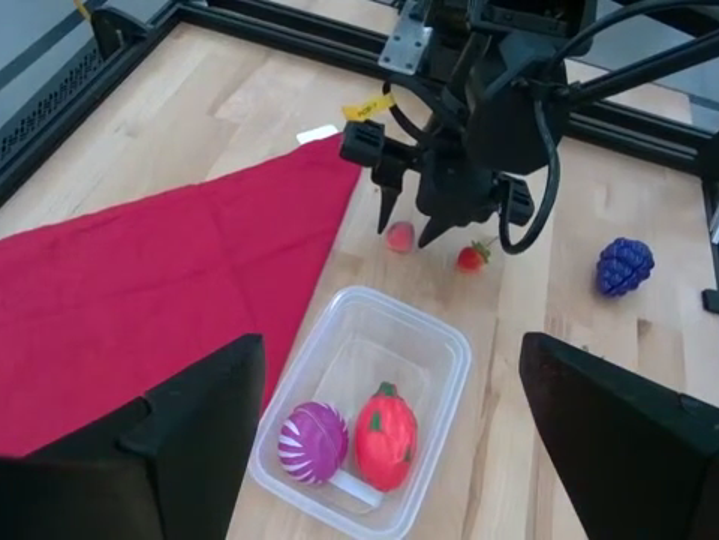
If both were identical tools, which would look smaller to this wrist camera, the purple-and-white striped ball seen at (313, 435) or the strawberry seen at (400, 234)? the strawberry
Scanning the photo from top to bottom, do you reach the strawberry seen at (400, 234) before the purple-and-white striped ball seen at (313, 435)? yes
